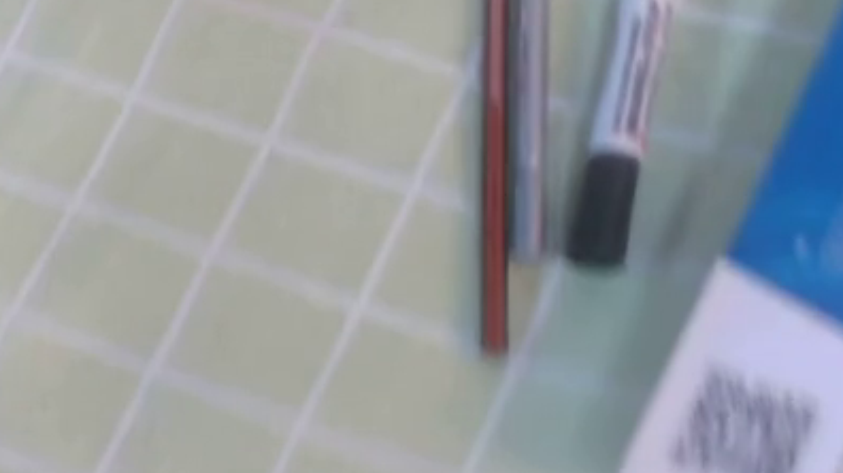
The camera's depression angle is 65 deg.
